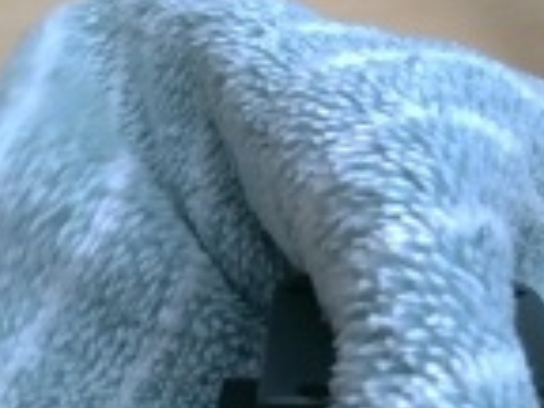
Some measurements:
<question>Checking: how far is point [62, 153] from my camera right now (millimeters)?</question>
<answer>Estimated at 107 mm.</answer>
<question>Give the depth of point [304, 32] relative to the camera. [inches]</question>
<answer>It's about 4 in away.</answer>
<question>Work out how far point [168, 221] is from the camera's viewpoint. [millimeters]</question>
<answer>It's roughly 103 mm from the lens.</answer>
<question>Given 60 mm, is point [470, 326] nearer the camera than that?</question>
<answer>No.</answer>
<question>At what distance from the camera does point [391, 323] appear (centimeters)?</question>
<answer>Maybe 8 cm.</answer>
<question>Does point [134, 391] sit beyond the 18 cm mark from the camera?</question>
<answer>No.</answer>
